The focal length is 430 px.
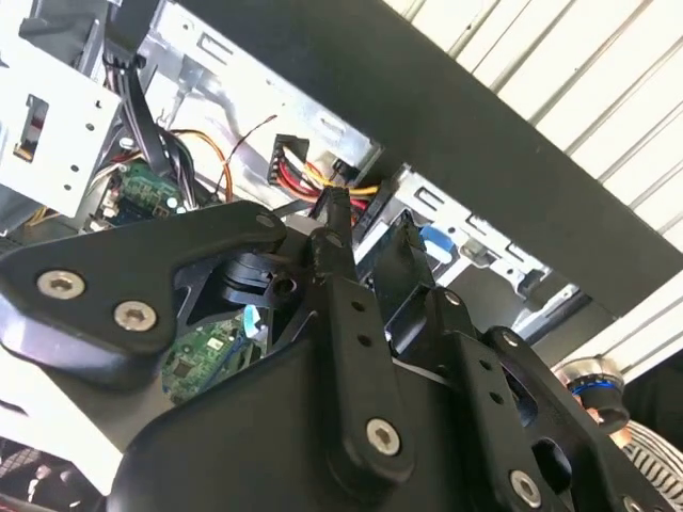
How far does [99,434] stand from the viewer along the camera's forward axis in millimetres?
59

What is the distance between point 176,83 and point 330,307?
218 mm

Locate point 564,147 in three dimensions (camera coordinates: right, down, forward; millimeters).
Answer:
(174, -82, 325)

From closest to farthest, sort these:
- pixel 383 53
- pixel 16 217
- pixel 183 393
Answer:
pixel 383 53, pixel 16 217, pixel 183 393

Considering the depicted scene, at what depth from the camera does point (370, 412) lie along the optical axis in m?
0.065

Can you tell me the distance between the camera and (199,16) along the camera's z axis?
131 mm

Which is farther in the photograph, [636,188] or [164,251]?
[636,188]

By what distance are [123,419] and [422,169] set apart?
0.403 ft

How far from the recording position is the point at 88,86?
15.2 cm

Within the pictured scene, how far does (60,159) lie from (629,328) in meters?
0.482

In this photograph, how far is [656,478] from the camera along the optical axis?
66.3 centimetres

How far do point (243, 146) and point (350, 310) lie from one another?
27.0 cm

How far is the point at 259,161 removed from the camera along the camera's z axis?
334mm

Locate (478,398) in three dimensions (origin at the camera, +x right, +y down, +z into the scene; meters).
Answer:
(0.027, 0.028, 0.080)

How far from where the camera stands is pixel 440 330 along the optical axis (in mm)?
106

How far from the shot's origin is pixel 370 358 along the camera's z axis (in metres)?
0.076

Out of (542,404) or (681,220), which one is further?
(681,220)

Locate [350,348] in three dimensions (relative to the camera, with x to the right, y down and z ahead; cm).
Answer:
(0.2, 1.7, 7.6)

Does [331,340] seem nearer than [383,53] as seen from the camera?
Yes

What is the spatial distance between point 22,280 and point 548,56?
33.1 centimetres

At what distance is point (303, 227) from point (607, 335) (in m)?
0.420

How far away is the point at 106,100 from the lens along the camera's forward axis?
6.07 inches

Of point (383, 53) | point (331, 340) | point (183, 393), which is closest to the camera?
point (331, 340)
